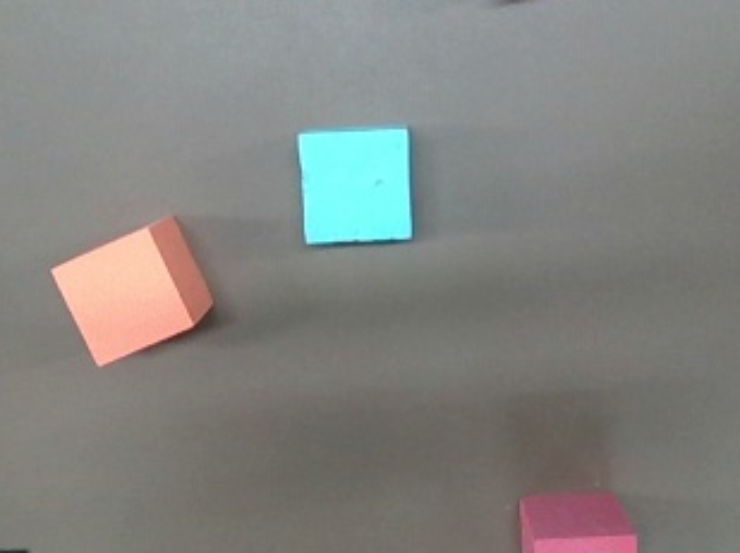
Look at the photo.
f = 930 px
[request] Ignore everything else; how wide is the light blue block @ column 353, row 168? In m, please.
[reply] Around 0.056 m
